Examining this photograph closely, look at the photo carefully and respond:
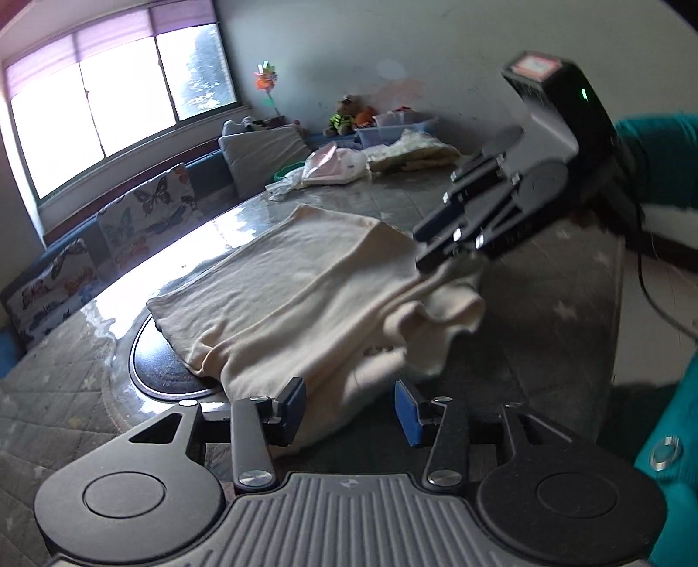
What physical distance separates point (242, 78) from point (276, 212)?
274.6 cm

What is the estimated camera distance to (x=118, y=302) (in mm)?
425

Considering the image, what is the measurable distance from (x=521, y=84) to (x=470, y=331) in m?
0.18

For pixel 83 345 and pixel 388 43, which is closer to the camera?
pixel 83 345

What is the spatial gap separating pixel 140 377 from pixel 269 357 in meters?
0.16

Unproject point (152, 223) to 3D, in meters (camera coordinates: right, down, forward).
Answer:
(-1.095, -0.455, 1.502)

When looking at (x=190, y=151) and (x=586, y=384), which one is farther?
(x=190, y=151)

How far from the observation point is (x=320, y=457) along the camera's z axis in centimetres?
17.9

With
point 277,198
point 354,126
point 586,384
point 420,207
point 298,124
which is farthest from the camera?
point 298,124

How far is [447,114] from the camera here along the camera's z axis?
5.091 feet

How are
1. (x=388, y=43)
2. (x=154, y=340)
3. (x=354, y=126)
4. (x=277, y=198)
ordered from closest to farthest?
1. (x=154, y=340)
2. (x=277, y=198)
3. (x=388, y=43)
4. (x=354, y=126)

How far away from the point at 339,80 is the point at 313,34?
1.422 ft

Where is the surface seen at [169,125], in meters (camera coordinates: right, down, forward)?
(-1.561, -1.554, 2.140)

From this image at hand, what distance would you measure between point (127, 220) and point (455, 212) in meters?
1.78

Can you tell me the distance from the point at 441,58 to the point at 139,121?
233.1cm

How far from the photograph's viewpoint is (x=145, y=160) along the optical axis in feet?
6.51

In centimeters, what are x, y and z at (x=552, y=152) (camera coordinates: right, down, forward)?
(13.8, -10.6, 17.3)

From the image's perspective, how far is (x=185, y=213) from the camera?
1.63 m

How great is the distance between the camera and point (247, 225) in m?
0.54

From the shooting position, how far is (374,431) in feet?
0.62

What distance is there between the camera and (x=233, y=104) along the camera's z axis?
246.2cm

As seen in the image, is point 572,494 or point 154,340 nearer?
point 572,494

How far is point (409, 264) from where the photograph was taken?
0.989 ft
